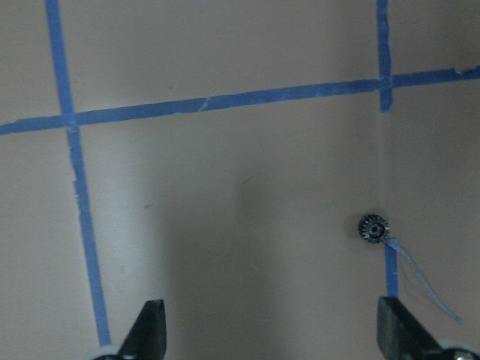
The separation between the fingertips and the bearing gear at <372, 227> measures 0.154 metres.
